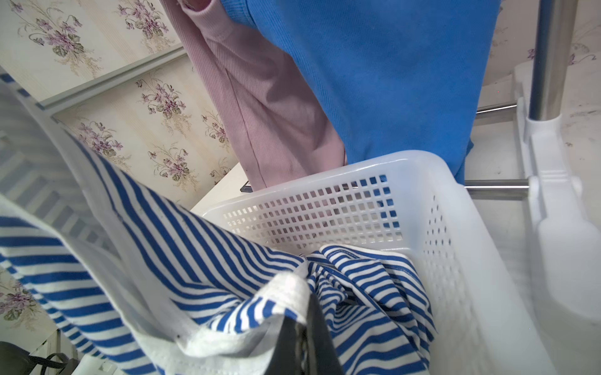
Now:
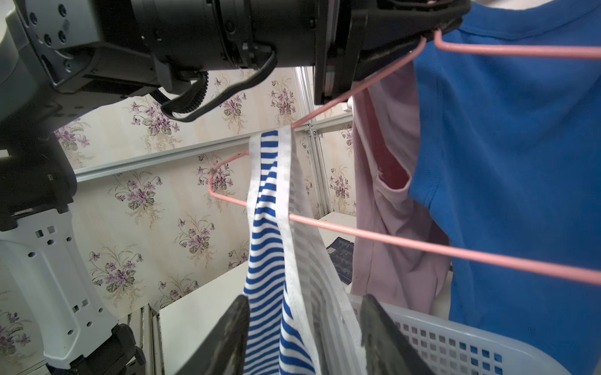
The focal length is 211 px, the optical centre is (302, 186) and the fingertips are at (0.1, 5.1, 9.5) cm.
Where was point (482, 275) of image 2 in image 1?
[353, 101]
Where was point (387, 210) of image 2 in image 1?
[241, 69]
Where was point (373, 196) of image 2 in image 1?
[211, 53]
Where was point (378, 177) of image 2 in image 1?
[185, 7]
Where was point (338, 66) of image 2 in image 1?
out of view
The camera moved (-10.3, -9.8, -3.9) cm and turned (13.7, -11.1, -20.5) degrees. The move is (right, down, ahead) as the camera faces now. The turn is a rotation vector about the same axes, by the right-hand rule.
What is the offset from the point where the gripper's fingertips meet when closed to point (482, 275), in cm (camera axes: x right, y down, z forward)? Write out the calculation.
Match in image 1: (353, 101)
Lens distortion: small, but non-square pixels can throw off triangulation
Depth by eye: about 24.5 cm
Right of the camera: about 21.0 cm
Down from the camera: about 9.7 cm
Offset = (right, down, depth) - fingertips = (21.0, 9.7, 24.5) - (0.1, 5.1, 9.5) = (20.9, 4.6, 15.0) cm
If I closed now, would that point be between the fingertips? no
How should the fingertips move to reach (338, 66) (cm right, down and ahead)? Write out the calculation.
Match in image 1: out of view, so can't triangulate
Depth by eye: about 14.4 cm
Right of the camera: about 2.4 cm
Down from the camera: about -7.6 cm
Offset = (right, down, depth) - fingertips = (2.4, -7.6, 14.4) - (0.1, 5.1, 9.5) = (2.3, -12.7, 4.9) cm
If I closed now, would that point be between the fingertips? no
